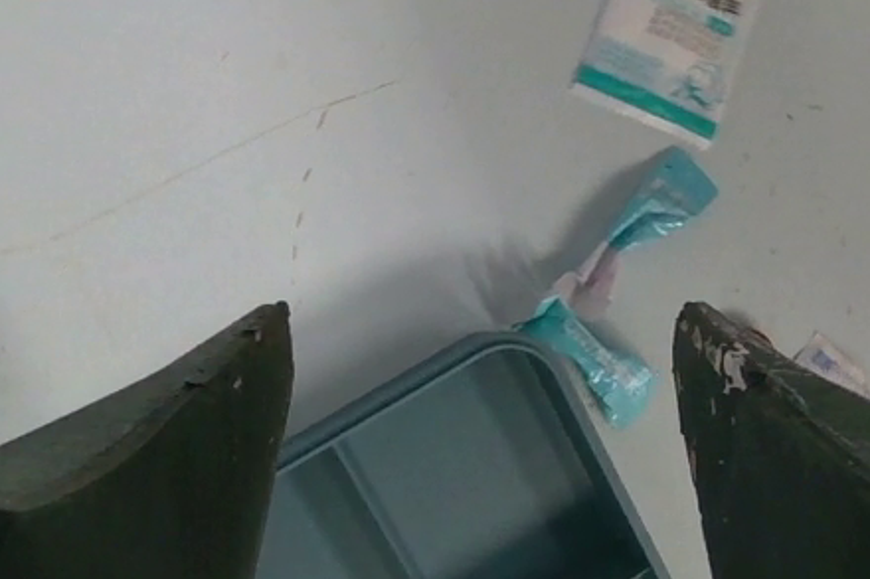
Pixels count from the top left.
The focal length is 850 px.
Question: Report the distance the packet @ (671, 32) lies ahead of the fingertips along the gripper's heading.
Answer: 17.6 centimetres

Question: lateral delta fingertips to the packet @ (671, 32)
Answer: 7.0 centimetres right

